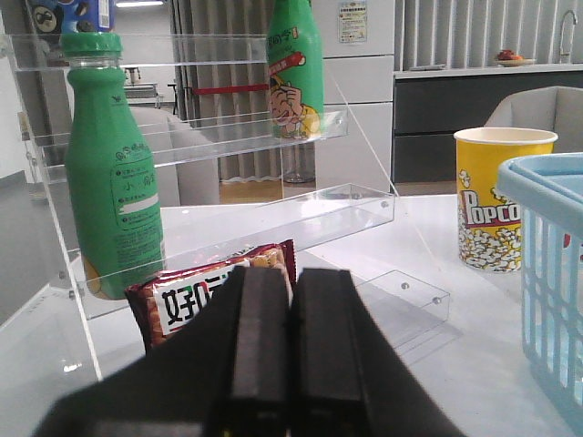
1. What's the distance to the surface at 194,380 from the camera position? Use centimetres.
Maybe 6.9 cm.
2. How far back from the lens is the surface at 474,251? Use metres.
Depth: 0.605 m.
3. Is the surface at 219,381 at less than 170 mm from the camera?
Yes
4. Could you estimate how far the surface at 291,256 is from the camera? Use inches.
It's roughly 15.5 in from the lens.
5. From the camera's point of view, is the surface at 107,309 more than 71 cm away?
No
